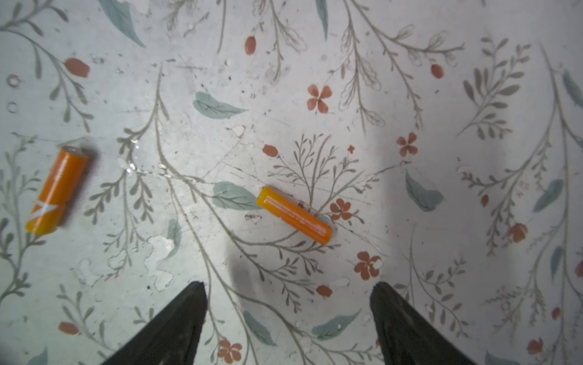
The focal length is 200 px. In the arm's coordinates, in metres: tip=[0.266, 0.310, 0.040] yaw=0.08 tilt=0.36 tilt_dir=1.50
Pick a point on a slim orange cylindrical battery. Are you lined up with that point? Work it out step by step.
Slim orange cylindrical battery: pixel (272, 202)
Where the gripper would land: (284, 265)
Error right in the picture ≈ -0.006 m
Error up in the picture ≈ 0.038 m
Picture right, in the arm's axes = (cos(yaw), sin(yaw)) = (cos(0.08), sin(0.08)) = (0.997, 0.080)
Picture up, in the arm's axes = (-sin(yaw), cos(yaw)) = (-0.080, 0.997)
Move = error right * picture right + error up * picture up = -0.006 * (0.997, 0.080) + 0.038 * (-0.080, 0.997) = (-0.009, 0.037) m
Target = tip + move = (0.266, 0.310) + (-0.009, 0.037) = (0.257, 0.347) m
Length of the move = sqrt((-0.009)^2 + 0.037^2) = 0.038 m
Lined up (within 0.02 m)? 0.038 >= 0.02, so no
